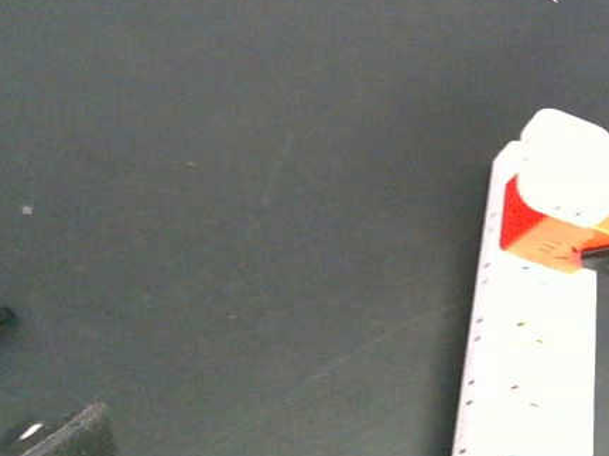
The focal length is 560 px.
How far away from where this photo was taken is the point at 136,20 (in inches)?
16.68

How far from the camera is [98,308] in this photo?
0.324m

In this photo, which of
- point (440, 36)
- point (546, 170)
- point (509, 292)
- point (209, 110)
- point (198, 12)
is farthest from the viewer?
point (440, 36)

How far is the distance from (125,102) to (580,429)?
0.359m

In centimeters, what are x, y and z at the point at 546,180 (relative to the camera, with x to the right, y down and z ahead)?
(13.5, -2.7, 29.9)

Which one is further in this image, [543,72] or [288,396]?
[543,72]

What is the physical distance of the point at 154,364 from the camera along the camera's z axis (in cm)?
31.5

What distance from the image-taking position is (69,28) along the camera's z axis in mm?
408

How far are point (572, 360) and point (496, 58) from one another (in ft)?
0.933

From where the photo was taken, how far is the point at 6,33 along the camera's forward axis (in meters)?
0.396

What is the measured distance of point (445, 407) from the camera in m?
0.335

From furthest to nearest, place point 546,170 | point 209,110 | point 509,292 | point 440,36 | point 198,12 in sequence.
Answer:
point 440,36, point 198,12, point 209,110, point 509,292, point 546,170

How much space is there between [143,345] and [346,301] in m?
0.124

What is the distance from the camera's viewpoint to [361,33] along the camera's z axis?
46.7 centimetres

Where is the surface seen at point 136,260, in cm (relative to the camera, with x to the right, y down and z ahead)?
(-9.9, 2.0, 34.1)

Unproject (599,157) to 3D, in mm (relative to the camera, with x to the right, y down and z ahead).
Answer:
(175, -42, 315)

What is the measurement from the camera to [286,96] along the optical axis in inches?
16.53

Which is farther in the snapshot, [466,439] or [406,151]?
[406,151]

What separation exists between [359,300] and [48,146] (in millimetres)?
216

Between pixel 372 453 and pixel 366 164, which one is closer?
pixel 372 453

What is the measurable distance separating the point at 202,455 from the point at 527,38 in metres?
0.455

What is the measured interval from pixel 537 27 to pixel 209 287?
406mm

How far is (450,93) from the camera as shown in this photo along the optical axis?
0.458 m
